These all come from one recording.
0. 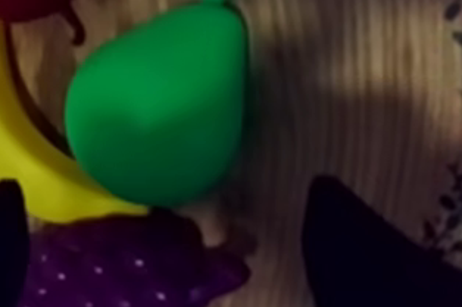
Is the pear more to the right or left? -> left
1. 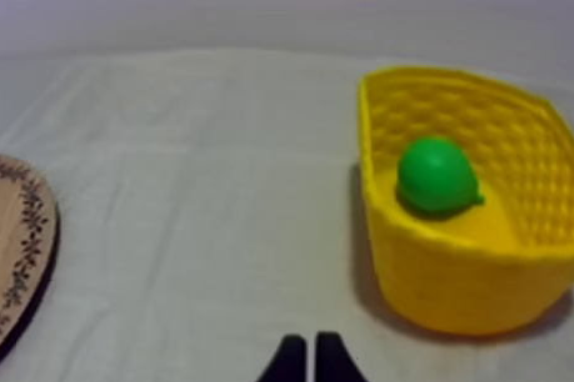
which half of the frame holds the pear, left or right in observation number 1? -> right
